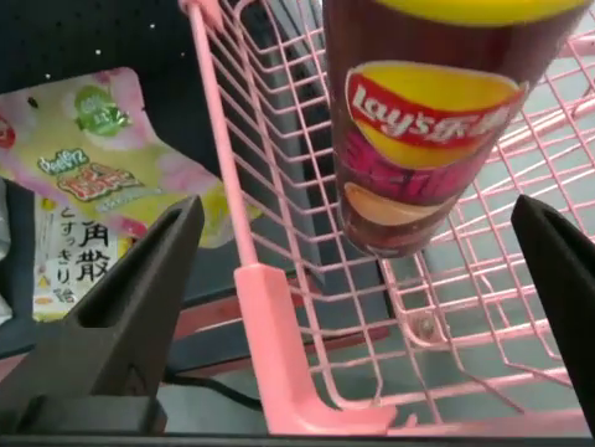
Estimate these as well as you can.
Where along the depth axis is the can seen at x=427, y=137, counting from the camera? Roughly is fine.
Somewhere near 11 centimetres.
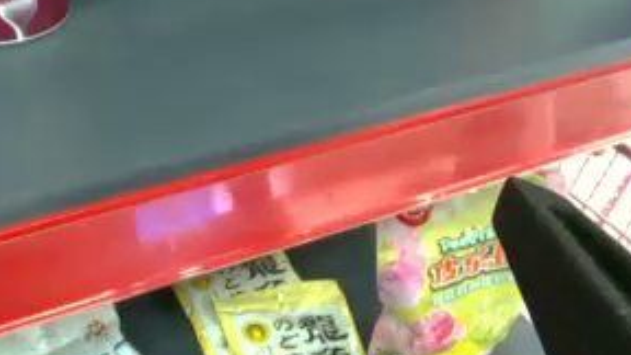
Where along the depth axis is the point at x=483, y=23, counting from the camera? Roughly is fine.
Somewhere near 38 centimetres.
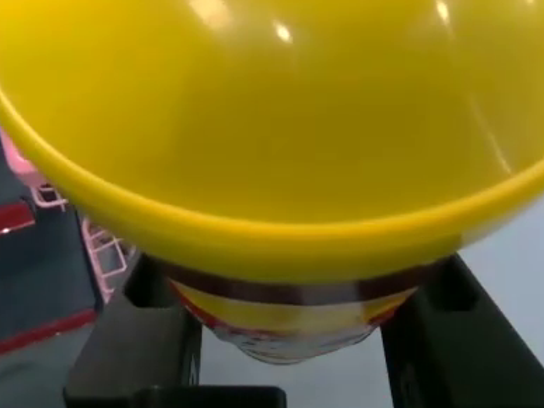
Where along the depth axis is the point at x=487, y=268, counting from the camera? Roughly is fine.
Somewhere near 126 centimetres.
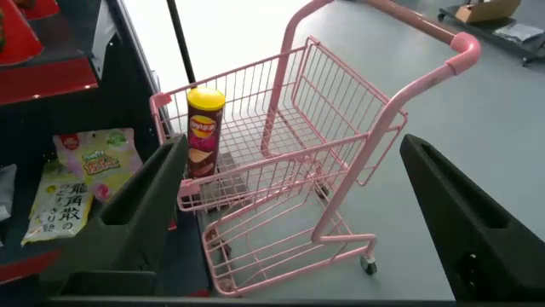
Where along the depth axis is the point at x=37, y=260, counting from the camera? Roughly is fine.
Somewhere near 63 centimetres.
